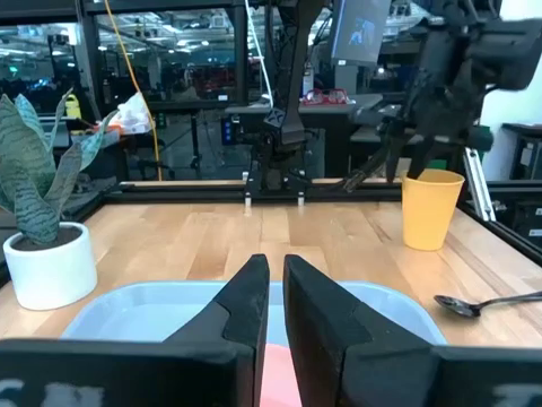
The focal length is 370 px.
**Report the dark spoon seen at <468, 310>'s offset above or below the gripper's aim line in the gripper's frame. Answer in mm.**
The gripper's vertical error to the dark spoon seen at <468, 310>, expressed in its own frame, is 181 millimetres down.

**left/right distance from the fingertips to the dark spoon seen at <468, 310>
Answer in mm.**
Seen from the wrist camera, the dark spoon seen at <468, 310> is offset from the fingertips by 232 millimetres right.

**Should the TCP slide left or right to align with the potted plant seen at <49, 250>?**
Relative to the end effector, the potted plant seen at <49, 250> falls on the left.

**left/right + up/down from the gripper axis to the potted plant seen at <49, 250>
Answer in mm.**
The in-plane displacement from the gripper axis to the potted plant seen at <49, 250> amounts to 228 millimetres left and 130 millimetres down.

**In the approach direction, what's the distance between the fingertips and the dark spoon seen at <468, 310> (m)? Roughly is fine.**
The axial distance from the jaws to the dark spoon seen at <468, 310> is 0.23 metres.

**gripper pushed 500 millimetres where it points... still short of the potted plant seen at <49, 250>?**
Nope.

